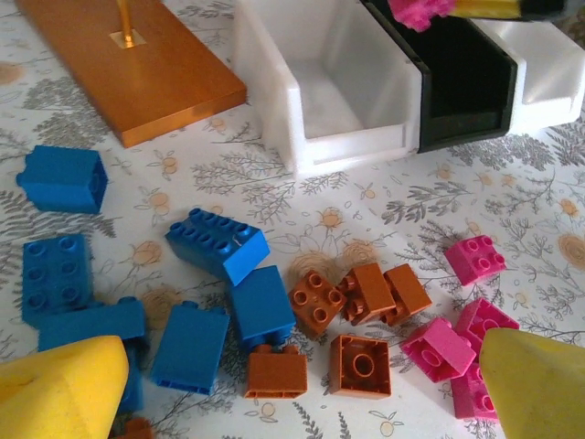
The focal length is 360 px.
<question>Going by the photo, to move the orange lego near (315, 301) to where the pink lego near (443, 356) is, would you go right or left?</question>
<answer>right</answer>
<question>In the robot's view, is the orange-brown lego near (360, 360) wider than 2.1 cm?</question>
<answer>yep</answer>
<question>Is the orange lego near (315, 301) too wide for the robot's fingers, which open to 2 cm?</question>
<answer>yep</answer>
